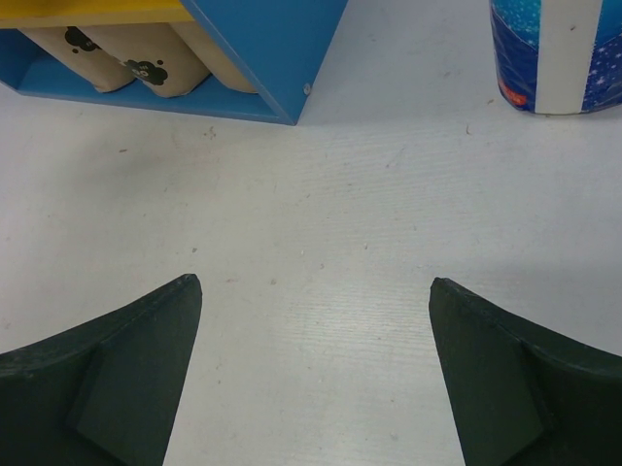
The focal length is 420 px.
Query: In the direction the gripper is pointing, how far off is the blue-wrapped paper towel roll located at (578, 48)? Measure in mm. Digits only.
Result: 147
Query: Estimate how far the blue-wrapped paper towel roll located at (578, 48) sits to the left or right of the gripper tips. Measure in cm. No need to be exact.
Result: right: 15
